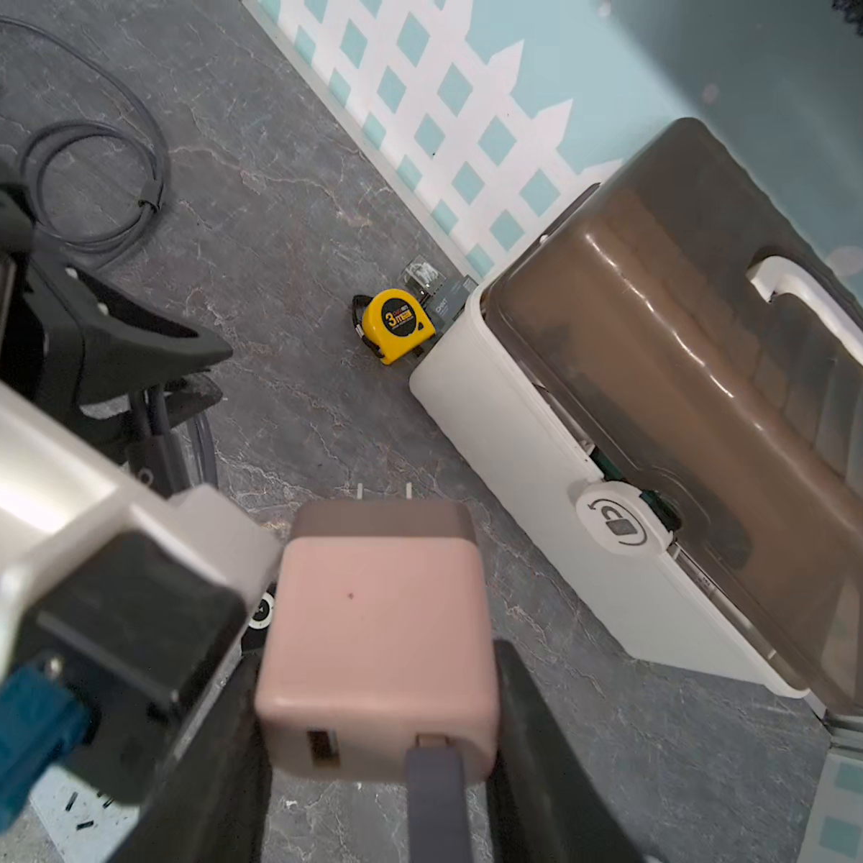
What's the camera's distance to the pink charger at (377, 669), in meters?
0.078 m
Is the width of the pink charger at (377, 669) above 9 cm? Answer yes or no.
no
